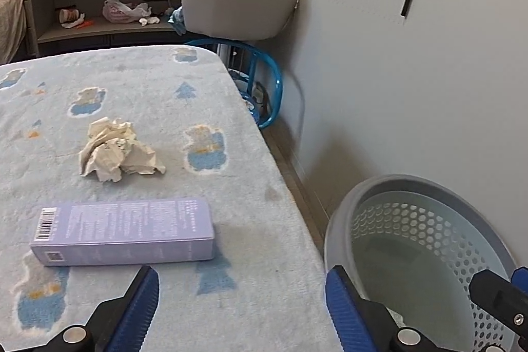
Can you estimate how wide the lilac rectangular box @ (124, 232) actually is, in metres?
0.050
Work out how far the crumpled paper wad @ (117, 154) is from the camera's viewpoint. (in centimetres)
28.9
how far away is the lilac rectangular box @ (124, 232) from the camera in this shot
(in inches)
9.0
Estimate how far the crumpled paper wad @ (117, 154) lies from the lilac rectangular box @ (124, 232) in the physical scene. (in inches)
3.9
